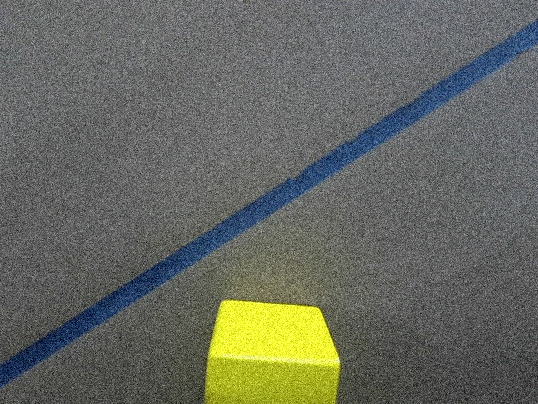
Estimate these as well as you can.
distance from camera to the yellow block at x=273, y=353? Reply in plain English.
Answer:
Maybe 147mm.
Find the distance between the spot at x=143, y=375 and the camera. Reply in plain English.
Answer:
196mm from the camera.
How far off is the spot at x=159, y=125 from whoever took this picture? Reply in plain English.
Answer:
It's about 179mm away.
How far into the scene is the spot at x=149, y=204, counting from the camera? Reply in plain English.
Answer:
I'd estimate 184mm.
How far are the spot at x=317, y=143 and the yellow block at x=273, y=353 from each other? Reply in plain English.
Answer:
Roughly 94mm in a straight line.
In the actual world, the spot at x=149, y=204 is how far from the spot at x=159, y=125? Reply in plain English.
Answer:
About 37mm apart.
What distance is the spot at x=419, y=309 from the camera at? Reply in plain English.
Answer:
That's 197mm.
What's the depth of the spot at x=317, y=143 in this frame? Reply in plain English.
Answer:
Close to 183mm.
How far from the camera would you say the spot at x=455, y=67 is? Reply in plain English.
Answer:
I'd say 180mm.
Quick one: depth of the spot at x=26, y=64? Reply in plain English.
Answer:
Its depth is about 173mm.
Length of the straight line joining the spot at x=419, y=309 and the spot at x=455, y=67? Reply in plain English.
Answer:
I get 118mm.
